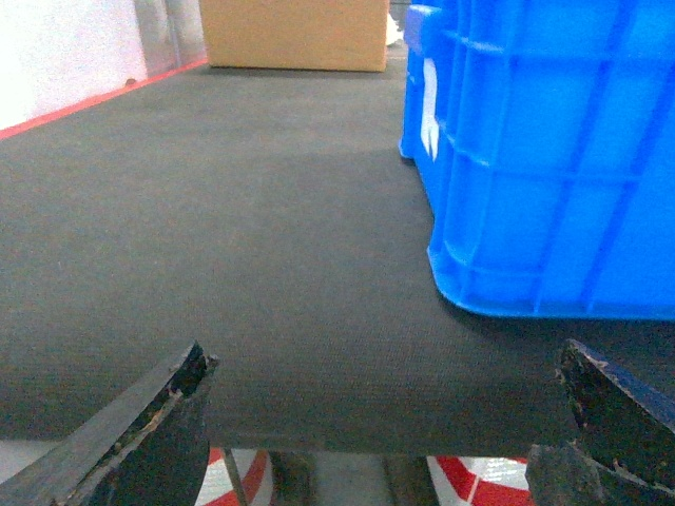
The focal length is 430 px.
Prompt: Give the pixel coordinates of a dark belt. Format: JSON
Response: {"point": [210, 264]}

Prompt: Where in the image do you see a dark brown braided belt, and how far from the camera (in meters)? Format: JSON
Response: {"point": null, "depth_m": null}

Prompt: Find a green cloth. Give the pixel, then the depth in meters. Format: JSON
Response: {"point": null, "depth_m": null}

